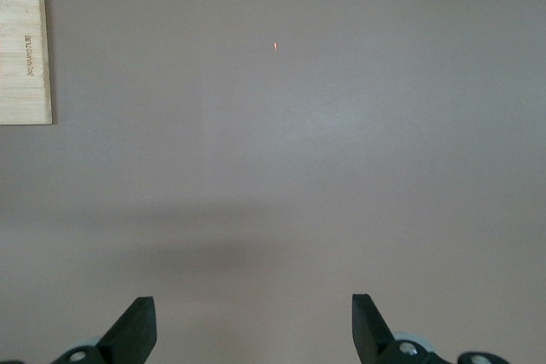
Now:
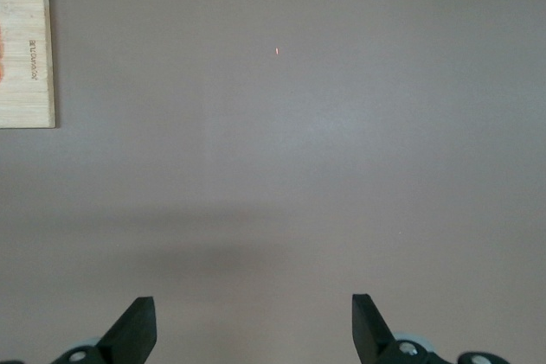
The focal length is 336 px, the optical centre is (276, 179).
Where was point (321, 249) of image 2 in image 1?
[320, 245]
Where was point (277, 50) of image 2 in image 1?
[275, 45]
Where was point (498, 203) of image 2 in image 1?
[499, 199]
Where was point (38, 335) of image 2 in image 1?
[37, 332]
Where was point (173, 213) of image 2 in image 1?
[171, 210]
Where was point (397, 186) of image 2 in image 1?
[397, 182]
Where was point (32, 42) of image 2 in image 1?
[27, 38]
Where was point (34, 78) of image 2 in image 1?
[30, 74]
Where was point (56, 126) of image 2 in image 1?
[53, 123]
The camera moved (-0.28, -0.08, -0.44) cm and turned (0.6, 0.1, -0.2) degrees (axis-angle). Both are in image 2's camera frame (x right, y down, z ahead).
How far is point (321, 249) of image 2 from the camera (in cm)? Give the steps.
Same point in image 1: (320, 245)
Lens distortion: small
With the camera's turn undone = (320, 245) rotated by (-0.6, -0.1, 0.2) degrees = (319, 249)
Shift in x = 319 - 321 = -2 px, too small to triangulate
Depth by eye ~ 64.7 cm
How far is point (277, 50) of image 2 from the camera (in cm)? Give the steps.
Same point in image 1: (275, 45)
Lens distortion: small
With the camera's turn undone = (275, 45) rotated by (-0.6, -0.1, 0.2) degrees = (275, 49)
Shift in x = 275 - 277 = -2 px, too small to triangulate
Depth by eye ~ 61.9 cm
